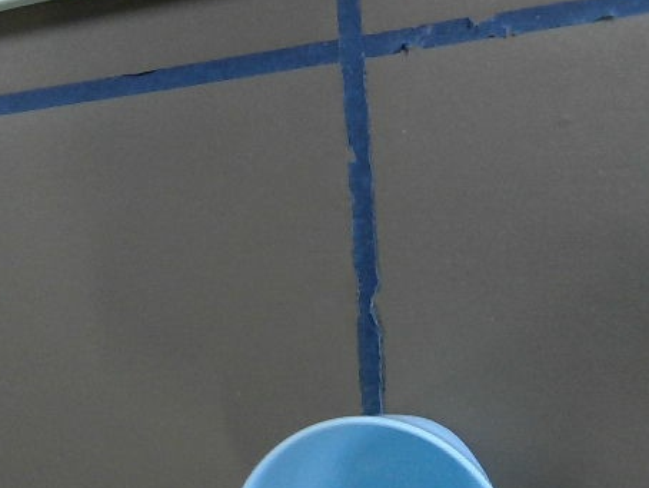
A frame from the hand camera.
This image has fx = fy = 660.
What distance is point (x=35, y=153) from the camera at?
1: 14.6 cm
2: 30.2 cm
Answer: 2
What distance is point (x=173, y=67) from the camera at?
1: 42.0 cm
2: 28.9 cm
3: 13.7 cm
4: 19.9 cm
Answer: 2
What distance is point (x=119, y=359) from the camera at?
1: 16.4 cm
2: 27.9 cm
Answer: 2
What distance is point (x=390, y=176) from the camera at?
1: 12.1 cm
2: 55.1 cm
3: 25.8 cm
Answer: 3
